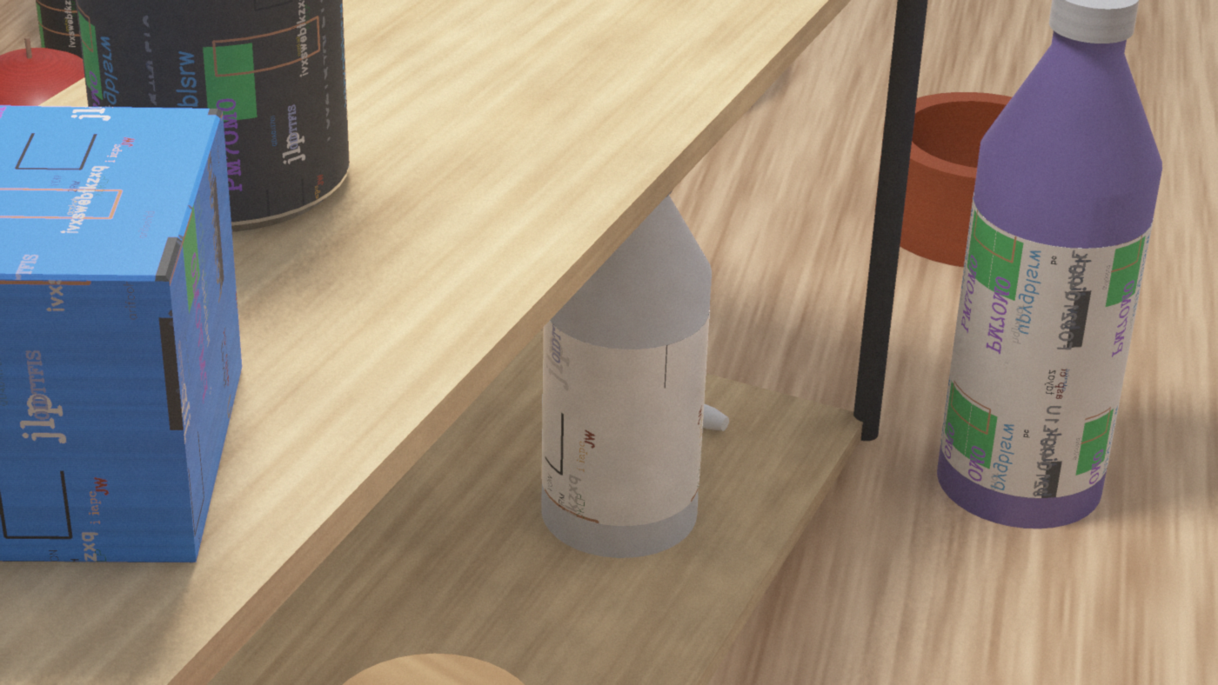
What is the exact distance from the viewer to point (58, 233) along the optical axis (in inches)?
15.49

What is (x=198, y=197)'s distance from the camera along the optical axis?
16.25 inches

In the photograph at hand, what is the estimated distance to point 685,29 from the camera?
650mm

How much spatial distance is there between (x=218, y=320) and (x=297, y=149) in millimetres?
95

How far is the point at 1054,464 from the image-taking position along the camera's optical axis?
808mm

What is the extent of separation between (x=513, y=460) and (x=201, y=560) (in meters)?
0.424

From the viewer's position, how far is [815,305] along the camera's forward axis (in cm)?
96.7

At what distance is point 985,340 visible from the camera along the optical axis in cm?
79.3

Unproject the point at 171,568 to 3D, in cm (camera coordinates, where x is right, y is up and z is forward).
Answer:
(-8.7, -4.5, 41.4)

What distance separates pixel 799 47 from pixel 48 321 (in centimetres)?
33.0

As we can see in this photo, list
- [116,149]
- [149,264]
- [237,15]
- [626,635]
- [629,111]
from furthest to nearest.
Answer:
1. [626,635]
2. [629,111]
3. [237,15]
4. [116,149]
5. [149,264]

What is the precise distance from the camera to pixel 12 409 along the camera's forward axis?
1.295 ft

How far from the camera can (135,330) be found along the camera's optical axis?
386 mm

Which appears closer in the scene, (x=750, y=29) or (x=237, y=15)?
(x=237, y=15)

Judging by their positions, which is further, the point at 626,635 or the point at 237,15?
the point at 626,635

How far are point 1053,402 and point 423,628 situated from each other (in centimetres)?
25.2

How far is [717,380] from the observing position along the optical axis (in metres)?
0.893

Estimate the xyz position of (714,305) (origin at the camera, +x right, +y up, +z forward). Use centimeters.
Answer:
(4.9, 1.7, 96.4)

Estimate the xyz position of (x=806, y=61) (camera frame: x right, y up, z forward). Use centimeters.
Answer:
(11.3, 16.2, 120.3)

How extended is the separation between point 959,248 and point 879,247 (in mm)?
182

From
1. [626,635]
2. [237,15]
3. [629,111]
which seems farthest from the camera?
[626,635]

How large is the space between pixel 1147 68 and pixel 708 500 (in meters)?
0.524

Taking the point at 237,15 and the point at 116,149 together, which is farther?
the point at 237,15
